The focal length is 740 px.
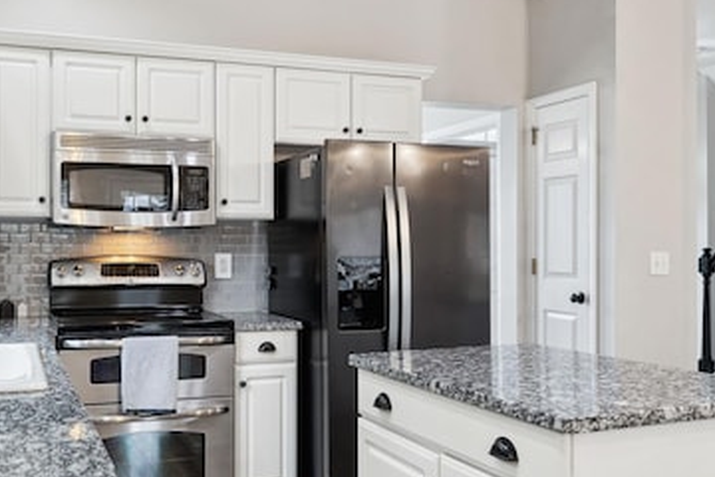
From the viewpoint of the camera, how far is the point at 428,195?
3.45 m

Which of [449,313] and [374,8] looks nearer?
[449,313]

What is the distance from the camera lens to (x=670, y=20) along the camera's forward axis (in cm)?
412

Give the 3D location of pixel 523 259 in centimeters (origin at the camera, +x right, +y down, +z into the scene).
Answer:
(96, 13, 449)

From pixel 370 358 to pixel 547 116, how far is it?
8.62 ft

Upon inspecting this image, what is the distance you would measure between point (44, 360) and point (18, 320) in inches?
56.5

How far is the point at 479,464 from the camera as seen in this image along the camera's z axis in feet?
5.65

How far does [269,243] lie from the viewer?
12.7 feet

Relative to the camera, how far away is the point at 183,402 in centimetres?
310

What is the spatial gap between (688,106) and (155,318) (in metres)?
2.96

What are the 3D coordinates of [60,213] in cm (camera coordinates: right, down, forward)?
(-129, -11, 311)

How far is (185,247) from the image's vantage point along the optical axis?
12.2 ft

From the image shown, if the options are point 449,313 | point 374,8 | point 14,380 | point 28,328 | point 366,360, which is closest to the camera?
point 14,380

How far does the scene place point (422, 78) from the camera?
3965 mm

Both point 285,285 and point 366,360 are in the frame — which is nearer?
point 366,360

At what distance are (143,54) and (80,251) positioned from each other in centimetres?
99

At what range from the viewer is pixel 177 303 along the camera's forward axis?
11.8ft

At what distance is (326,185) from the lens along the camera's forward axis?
128 inches

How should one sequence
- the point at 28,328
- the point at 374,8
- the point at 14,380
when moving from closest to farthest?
the point at 14,380, the point at 28,328, the point at 374,8

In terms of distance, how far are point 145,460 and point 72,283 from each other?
0.90 metres

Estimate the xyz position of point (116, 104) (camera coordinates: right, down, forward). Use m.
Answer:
(-1.10, -0.61, 3.29)

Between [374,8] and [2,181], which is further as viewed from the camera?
[374,8]

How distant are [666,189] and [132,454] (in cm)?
299
